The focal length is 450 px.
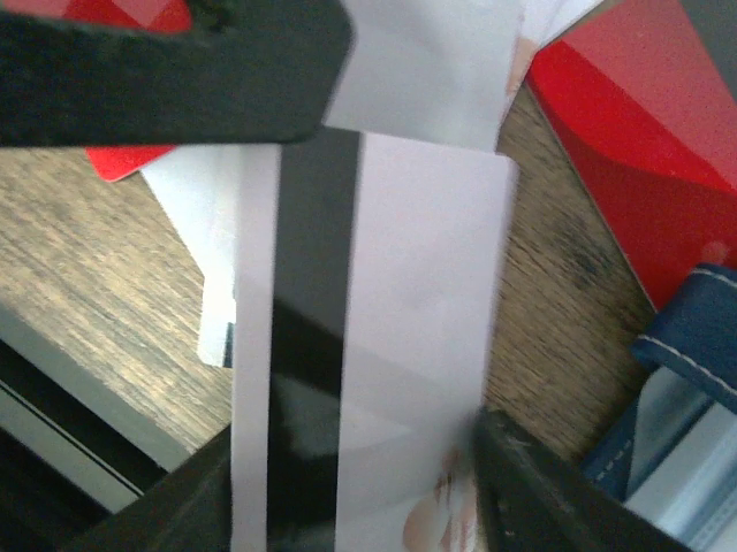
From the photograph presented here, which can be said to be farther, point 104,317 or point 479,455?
point 104,317

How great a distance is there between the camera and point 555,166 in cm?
9.5

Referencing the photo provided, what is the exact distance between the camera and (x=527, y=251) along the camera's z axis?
0.096 meters

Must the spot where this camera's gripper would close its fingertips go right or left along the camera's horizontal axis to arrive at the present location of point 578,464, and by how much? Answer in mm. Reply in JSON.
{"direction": "right", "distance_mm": 45}

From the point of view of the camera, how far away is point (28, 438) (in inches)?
4.30

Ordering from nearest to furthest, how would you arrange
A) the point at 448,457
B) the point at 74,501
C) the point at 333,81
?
the point at 333,81 < the point at 448,457 < the point at 74,501

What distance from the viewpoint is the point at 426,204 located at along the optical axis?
0.071 meters

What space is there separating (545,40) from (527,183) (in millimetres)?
30

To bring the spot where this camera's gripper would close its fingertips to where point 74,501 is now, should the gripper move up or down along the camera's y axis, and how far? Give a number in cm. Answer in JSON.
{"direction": "down", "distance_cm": 2.2}

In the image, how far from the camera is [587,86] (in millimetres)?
94

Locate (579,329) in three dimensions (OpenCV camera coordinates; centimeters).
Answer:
(4.6, 1.2, 9.7)

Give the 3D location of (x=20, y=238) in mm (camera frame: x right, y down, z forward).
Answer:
(-74, -8, 95)

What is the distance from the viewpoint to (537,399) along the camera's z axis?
97 millimetres

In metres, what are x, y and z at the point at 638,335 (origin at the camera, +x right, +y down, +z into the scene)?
(0.059, 0.013, 0.097)

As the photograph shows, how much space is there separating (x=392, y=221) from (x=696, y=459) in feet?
0.246

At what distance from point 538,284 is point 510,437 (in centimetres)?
3.6

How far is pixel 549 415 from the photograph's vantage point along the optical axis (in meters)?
0.098

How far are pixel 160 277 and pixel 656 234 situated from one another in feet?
0.350

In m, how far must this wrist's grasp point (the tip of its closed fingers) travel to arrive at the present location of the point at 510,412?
0.030

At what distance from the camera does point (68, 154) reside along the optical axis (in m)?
0.094

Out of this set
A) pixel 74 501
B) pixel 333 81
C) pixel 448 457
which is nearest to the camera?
pixel 333 81

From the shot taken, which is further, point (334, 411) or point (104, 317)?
point (104, 317)

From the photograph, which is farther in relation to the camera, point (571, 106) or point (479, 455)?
point (571, 106)

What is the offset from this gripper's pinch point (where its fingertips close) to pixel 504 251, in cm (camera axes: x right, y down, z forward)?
(2.8, -4.0, 0.1)

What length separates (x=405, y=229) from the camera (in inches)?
2.73

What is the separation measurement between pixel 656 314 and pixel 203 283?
3.66 inches
